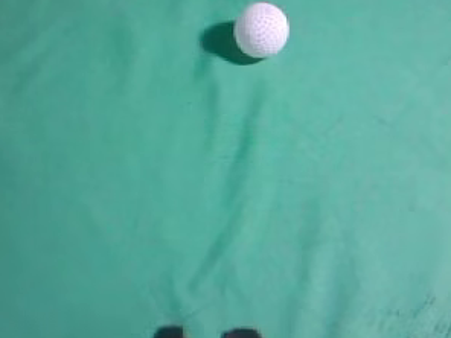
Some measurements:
Judging by the image, how wide do you think the white dimpled ball is? [cm] about 4.0 cm
What is the Euclidean distance between the white dimpled ball at (262,23) and the green table cloth at (2,156)? [cm] about 20.9 cm
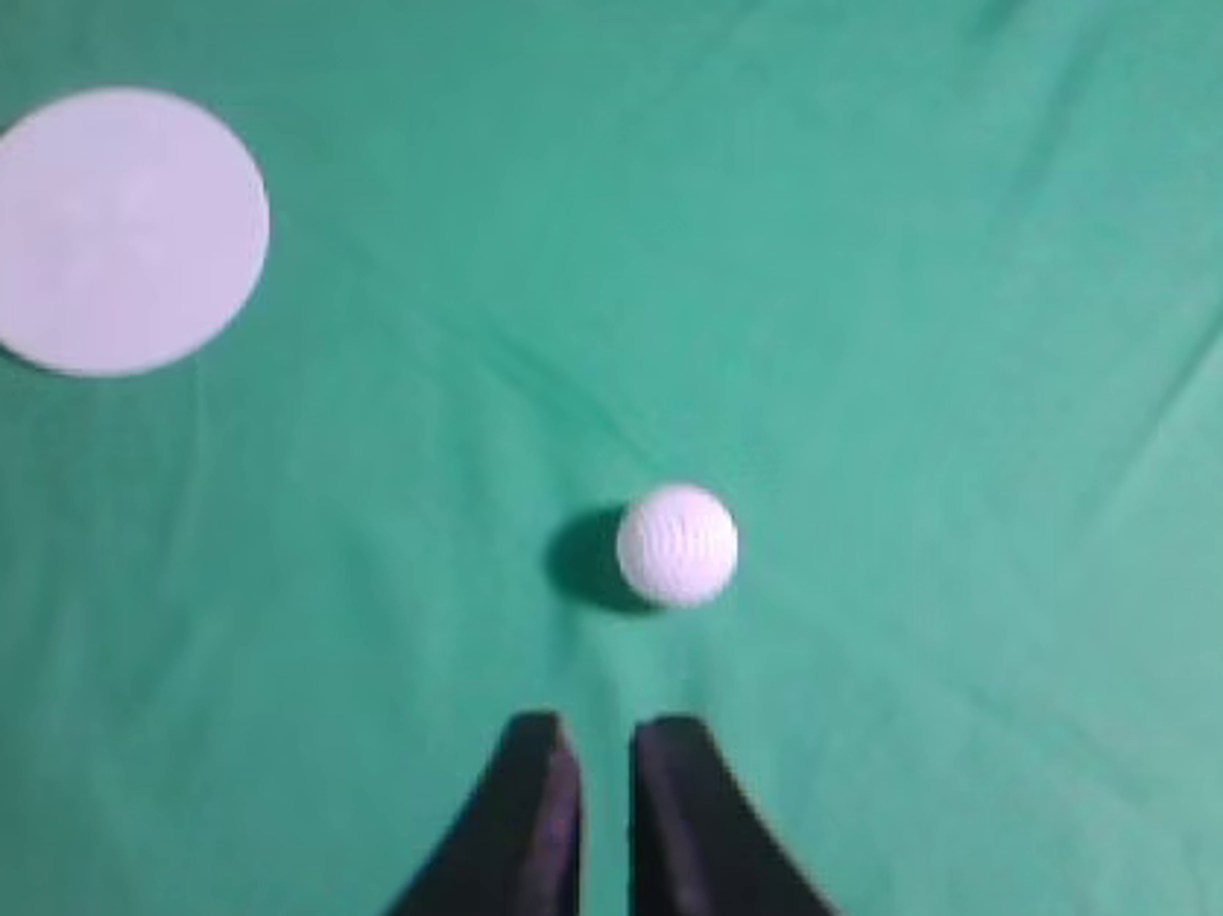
What is the Euclidean distance between the white dimpled ball at (677,539) and the green table cloth at (905,144)? [cm] about 20.1 cm
